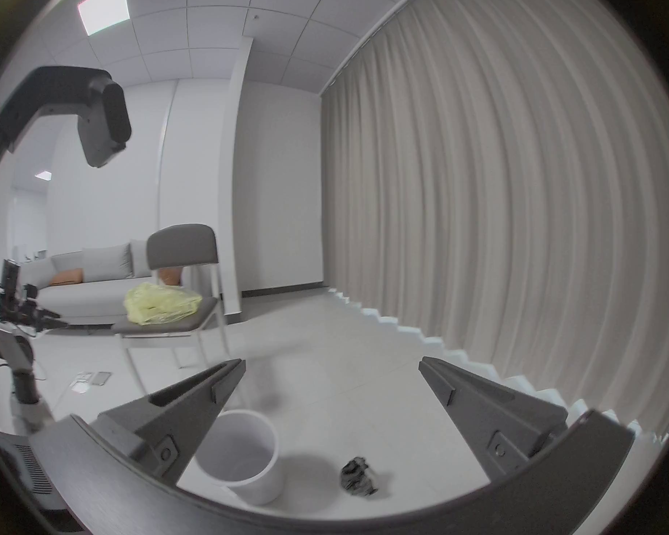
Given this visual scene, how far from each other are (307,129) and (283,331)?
2.539m

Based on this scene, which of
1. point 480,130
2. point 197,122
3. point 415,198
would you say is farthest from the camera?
point 197,122

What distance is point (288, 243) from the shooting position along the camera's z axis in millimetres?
2332

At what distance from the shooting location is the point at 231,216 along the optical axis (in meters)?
1.372

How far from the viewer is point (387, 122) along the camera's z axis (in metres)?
1.289

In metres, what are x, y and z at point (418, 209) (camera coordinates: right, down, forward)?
(0.574, -0.398, 1.196)

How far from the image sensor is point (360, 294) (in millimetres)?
1902

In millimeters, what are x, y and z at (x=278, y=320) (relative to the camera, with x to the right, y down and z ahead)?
(-491, 466, 1595)

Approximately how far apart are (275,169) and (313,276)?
1476 millimetres

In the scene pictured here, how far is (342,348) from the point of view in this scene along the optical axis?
3.797 ft

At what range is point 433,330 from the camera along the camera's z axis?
114.6cm

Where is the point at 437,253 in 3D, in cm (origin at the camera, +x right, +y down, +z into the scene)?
(63.9, -8.5, 108.2)

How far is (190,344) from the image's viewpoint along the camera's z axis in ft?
1.720

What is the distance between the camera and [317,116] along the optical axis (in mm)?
2255

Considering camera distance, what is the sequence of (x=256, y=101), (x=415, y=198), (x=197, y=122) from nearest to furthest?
(x=415, y=198) < (x=197, y=122) < (x=256, y=101)

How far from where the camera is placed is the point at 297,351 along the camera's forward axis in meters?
1.123

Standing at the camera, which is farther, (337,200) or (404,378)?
(337,200)

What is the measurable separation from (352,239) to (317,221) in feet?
2.665

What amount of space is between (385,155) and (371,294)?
121.1cm

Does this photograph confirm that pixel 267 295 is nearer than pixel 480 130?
No

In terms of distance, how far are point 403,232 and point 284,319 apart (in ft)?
3.985

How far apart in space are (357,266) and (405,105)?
4.799 feet

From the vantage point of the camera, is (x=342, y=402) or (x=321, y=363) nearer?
(x=342, y=402)
